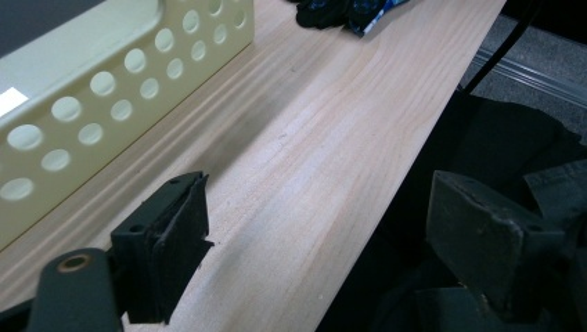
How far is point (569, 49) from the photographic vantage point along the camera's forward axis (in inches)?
52.27

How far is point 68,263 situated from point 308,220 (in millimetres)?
85

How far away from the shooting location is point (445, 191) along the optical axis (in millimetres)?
85

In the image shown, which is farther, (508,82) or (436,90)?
(508,82)

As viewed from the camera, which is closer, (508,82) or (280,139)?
(280,139)

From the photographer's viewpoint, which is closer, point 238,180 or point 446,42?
point 238,180

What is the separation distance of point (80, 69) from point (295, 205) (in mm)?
94

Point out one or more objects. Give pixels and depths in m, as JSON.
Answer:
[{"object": "basket", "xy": [104, 89], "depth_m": 0.113}]

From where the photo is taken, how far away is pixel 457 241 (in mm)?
80

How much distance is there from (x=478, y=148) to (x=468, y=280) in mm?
236

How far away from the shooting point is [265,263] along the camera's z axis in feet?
0.389

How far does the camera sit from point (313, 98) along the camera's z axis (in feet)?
0.526

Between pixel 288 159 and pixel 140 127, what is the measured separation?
71 mm

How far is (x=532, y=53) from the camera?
1.308 metres

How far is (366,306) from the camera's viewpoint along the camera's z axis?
0.669 ft

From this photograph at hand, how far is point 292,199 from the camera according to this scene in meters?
0.132

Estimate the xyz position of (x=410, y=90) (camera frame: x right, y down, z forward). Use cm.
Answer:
(6.5, -4.2, 16.6)

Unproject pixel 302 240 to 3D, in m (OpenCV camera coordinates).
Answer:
(0.004, 0.030, 0.124)
